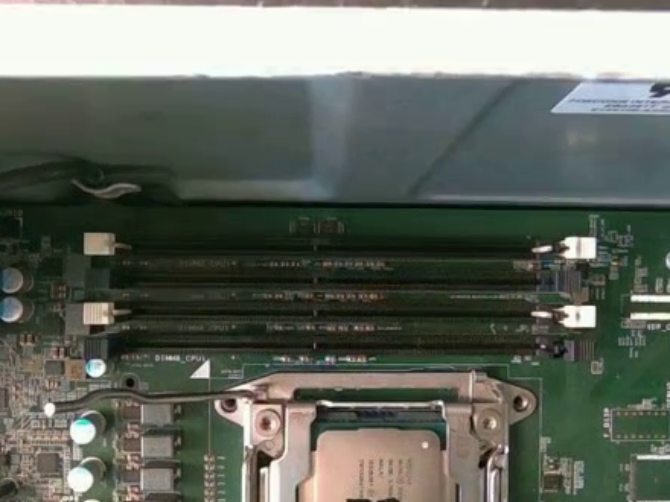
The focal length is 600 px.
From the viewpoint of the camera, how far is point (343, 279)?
192mm

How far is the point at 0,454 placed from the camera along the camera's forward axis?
0.617 feet

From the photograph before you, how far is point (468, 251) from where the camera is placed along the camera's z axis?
19.3 centimetres

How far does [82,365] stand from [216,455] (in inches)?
2.01

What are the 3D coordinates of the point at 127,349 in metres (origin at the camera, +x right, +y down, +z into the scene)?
(-0.065, 0.031, 0.187)

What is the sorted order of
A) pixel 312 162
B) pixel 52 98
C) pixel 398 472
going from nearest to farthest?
pixel 52 98
pixel 312 162
pixel 398 472

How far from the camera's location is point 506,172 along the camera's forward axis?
151 mm

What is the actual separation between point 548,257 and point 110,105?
0.137 meters

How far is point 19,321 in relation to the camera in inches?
7.32

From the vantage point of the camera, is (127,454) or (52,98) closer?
(52,98)

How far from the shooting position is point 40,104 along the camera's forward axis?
0.111m

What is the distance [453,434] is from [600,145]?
0.102 m

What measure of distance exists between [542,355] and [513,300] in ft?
0.063

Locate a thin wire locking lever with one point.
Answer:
(140, 397)

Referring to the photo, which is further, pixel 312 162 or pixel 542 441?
pixel 542 441

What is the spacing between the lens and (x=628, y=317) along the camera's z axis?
0.195m

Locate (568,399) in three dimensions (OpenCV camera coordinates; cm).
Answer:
(7.6, 4.8, 19.3)

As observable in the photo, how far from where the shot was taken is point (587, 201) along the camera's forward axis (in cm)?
19.2

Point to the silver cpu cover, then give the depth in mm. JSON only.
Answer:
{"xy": [280, 482], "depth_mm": 181}

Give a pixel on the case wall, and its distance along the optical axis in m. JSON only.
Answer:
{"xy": [308, 130], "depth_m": 0.121}
